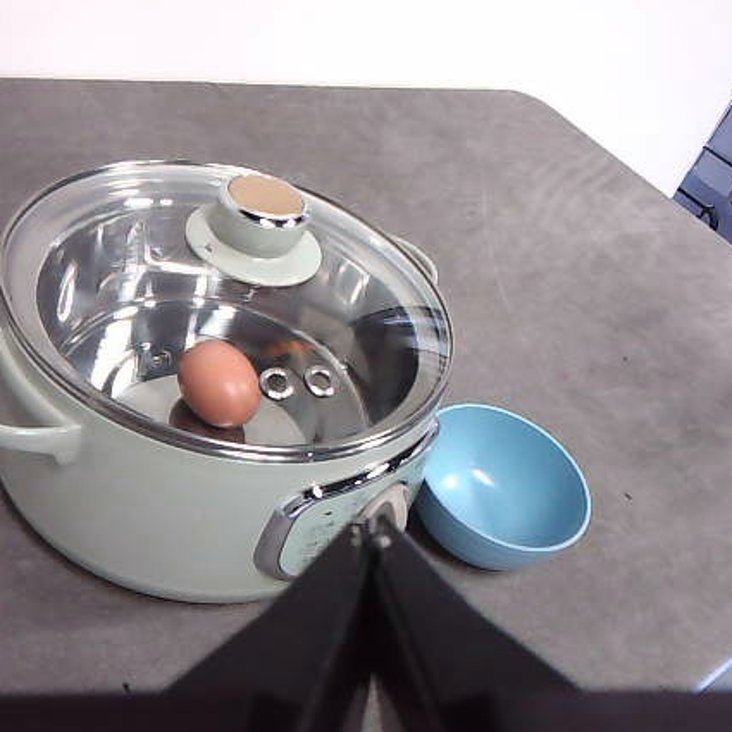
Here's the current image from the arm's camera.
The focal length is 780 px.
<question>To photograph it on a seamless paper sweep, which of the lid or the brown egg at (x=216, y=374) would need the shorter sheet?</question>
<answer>the brown egg</answer>
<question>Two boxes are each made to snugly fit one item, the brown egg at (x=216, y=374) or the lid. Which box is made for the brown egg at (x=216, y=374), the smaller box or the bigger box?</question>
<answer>the smaller box</answer>
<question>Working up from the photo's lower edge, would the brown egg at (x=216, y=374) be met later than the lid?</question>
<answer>no</answer>
